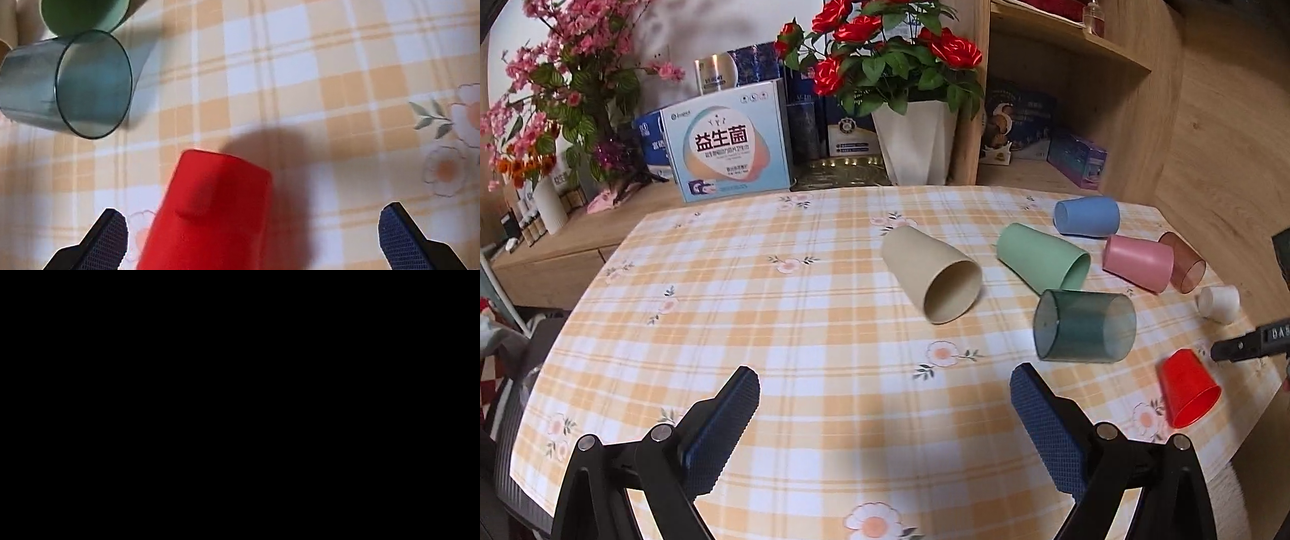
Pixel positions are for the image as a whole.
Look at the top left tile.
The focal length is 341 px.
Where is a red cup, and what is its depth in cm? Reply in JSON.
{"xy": [206, 234], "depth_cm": 13.4}
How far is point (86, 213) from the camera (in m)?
0.22
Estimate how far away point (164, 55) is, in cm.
23.3
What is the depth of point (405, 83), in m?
0.18
